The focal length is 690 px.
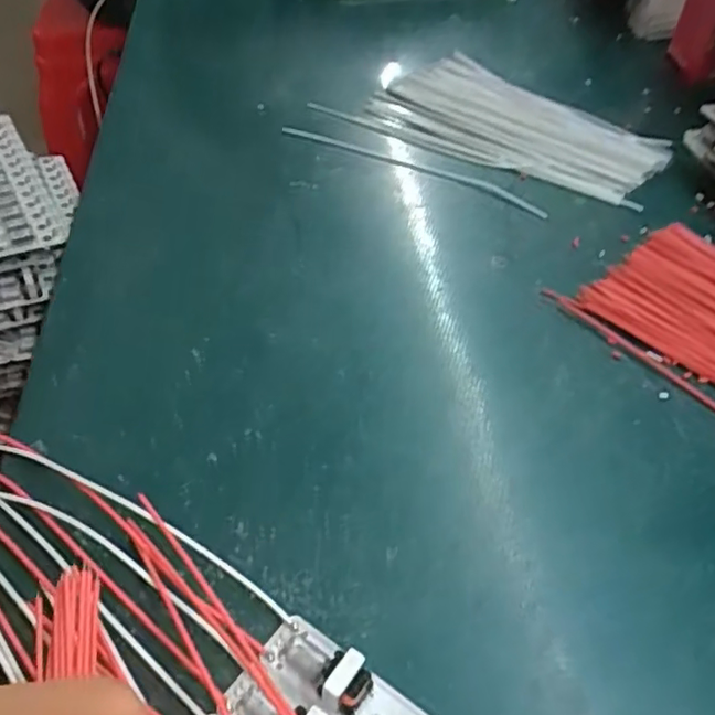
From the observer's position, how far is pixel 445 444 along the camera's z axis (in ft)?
0.716

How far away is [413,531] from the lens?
19.8 cm

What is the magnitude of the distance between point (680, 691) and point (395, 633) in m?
0.072

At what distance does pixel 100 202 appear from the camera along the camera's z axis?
0.304 metres

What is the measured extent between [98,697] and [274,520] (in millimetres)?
80

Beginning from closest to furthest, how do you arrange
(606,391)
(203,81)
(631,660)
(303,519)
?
(631,660), (303,519), (606,391), (203,81)

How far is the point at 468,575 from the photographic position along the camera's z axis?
18.9 centimetres

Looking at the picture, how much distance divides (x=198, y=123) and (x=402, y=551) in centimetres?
26.3

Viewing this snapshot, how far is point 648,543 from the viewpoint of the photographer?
7.83 inches

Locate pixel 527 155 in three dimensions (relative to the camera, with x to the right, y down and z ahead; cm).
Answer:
(7.9, -9.4, 32.2)

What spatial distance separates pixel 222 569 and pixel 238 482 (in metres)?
0.030

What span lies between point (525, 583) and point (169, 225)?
0.208m

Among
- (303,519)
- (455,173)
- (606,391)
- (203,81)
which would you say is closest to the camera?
(303,519)

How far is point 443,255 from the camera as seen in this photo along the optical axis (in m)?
0.282

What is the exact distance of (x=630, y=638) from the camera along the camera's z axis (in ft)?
0.594

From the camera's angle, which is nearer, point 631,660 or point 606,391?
point 631,660

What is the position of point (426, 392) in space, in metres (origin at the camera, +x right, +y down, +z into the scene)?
(0.023, 0.012, 0.232)

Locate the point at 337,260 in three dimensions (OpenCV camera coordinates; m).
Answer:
(-0.008, -0.039, 0.281)

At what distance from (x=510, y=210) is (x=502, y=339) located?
0.250ft

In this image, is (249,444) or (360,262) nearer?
(249,444)

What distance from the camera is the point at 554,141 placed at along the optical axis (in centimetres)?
32.6

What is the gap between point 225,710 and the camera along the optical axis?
16.5 cm

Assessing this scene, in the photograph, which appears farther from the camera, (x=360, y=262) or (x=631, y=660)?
(x=360, y=262)
